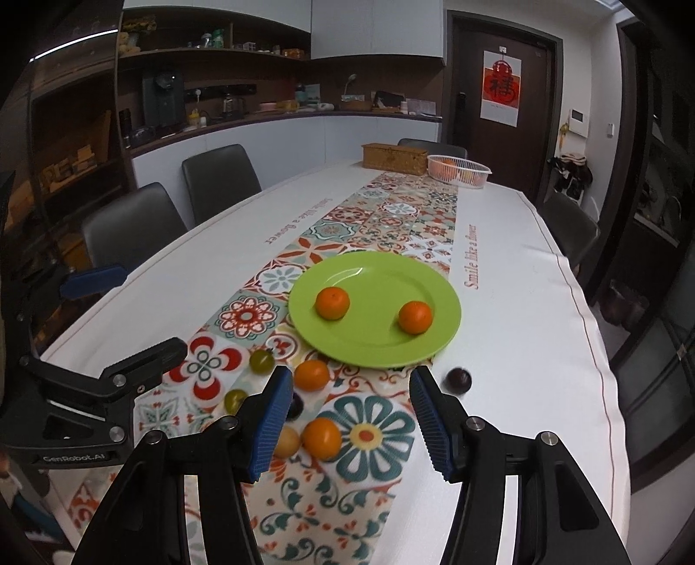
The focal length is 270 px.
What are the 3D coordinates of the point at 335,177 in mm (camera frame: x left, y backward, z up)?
(58, -888, 436)

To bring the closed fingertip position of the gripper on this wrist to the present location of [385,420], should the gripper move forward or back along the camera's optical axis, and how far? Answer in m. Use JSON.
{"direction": "forward", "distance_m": 0.103}

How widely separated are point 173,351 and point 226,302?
261mm

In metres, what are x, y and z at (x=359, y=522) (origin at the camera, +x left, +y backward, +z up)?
(-0.006, -0.158, -0.177)

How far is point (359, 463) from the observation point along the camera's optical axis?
0.199m

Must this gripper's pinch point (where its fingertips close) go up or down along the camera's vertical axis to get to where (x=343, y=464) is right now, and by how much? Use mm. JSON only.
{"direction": "down", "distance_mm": 105}

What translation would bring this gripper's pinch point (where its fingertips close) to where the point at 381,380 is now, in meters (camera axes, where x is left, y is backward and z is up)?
(-0.030, -0.139, -0.047)

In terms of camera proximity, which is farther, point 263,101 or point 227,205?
point 263,101

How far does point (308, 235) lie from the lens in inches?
20.43

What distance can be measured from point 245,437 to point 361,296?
302 millimetres

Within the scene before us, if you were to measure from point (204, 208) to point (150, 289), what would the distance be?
732mm

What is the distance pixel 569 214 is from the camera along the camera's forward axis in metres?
0.552

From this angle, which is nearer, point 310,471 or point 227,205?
point 310,471

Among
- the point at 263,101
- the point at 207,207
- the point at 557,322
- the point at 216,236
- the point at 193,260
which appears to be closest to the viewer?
the point at 557,322

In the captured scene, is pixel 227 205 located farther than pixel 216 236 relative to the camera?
Yes

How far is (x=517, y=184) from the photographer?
188.8 cm

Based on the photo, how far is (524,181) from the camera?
184.2 cm

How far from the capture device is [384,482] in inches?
7.31

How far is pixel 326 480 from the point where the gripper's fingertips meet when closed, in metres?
0.130

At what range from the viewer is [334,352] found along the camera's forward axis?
27.1cm

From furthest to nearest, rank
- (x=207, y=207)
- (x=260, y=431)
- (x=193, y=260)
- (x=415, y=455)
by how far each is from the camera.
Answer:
1. (x=207, y=207)
2. (x=193, y=260)
3. (x=415, y=455)
4. (x=260, y=431)

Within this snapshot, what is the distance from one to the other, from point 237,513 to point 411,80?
7.863ft

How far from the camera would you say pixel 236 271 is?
42.1 centimetres

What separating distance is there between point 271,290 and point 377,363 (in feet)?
0.663

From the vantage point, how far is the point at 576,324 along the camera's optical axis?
1.066 feet

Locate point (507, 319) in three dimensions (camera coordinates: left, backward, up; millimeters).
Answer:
(-223, -338, -29)

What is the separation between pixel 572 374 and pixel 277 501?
14.59 inches
